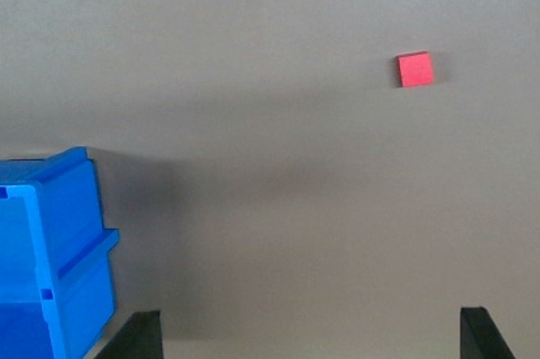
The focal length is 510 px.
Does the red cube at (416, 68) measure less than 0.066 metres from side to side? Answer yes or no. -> Yes
